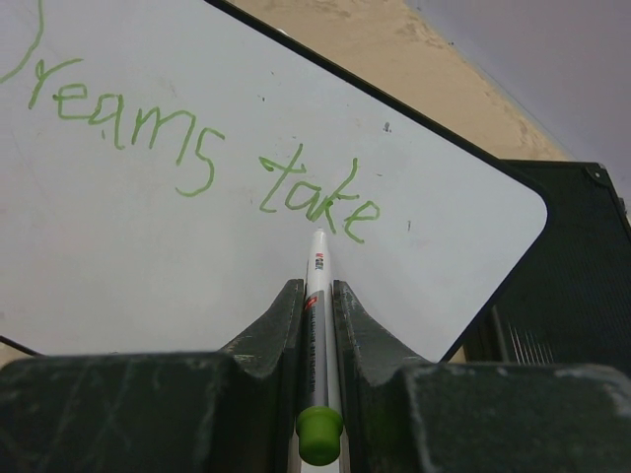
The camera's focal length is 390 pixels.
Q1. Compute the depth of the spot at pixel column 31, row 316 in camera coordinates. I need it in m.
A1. 0.266 metres

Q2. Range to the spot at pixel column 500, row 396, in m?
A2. 0.033 metres

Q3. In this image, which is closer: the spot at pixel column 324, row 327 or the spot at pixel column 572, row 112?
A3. the spot at pixel column 324, row 327

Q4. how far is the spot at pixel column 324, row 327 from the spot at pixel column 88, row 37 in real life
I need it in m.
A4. 0.240 metres

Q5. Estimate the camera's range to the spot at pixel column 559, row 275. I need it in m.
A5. 0.380 metres

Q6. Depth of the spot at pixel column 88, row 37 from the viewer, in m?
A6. 0.233 metres

